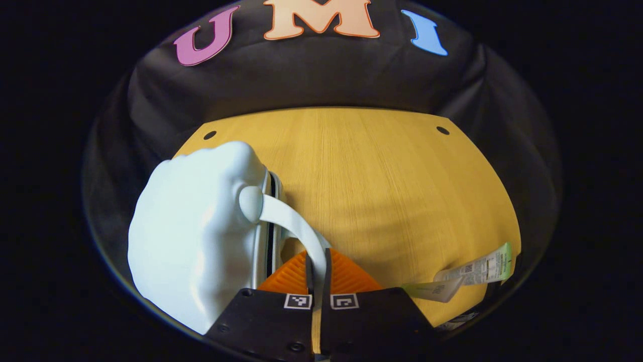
Input: Which of the point at (214, 143) or the wooden table seen at (382, 186) is the shorter distance from the camera?
Output: The wooden table seen at (382, 186)
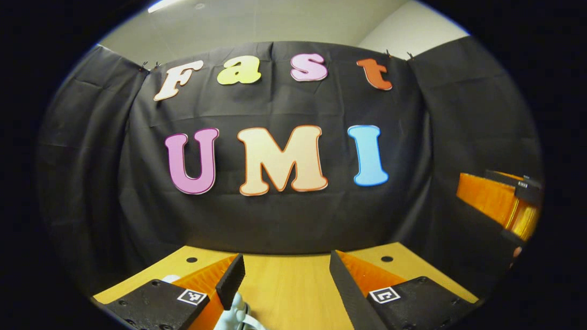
Input: Which of the wooden table seen at (287, 299) or the point at (306, 261) is the shorter distance from the camera?
Output: The wooden table seen at (287, 299)
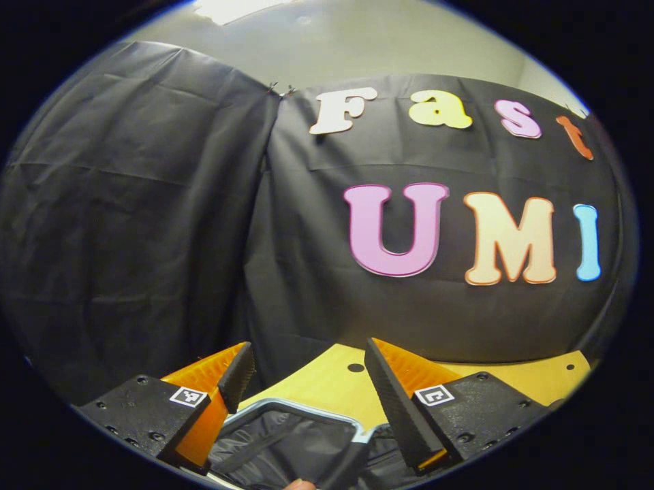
Input: Which of the wood-grain table seen at (325, 384) or the point at (392, 250) is the shorter distance from the camera?
Output: The wood-grain table seen at (325, 384)
